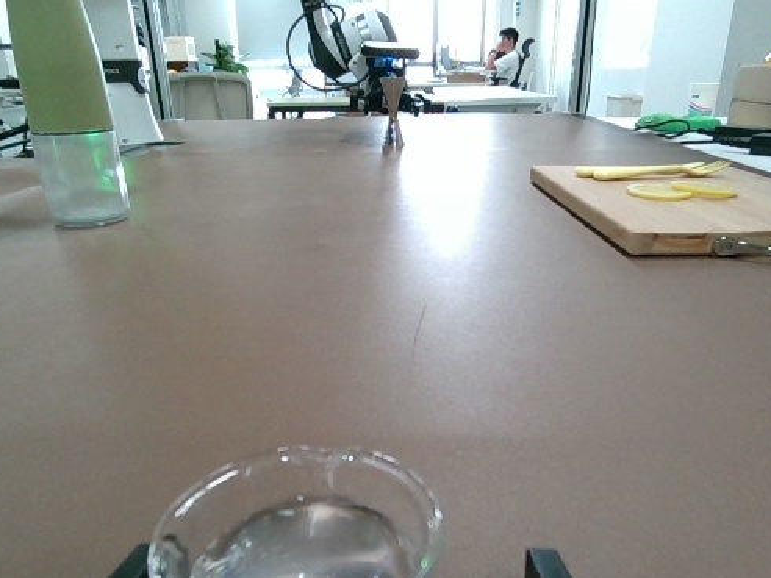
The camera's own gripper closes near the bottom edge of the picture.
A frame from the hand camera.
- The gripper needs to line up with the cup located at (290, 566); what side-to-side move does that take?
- left by 0.017 meters
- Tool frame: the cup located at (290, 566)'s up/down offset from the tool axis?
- down by 0.001 meters
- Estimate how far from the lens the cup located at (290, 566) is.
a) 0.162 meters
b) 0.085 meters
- a
